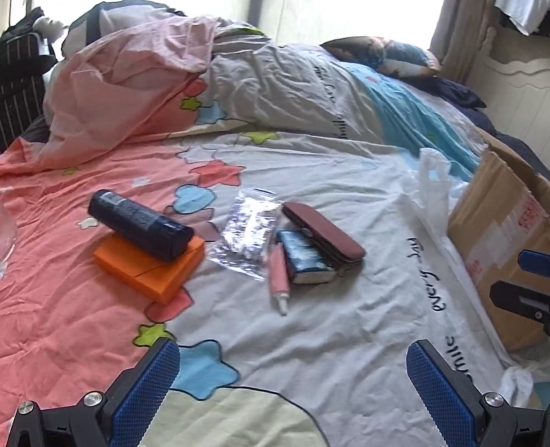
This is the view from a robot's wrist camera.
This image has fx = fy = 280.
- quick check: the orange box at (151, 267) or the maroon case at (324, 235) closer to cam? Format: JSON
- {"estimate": "orange box"}
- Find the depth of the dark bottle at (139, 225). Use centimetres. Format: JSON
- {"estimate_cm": 24.4}
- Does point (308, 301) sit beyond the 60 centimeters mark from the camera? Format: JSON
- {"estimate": false}
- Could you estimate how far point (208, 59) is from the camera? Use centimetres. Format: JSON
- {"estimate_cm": 49.2}
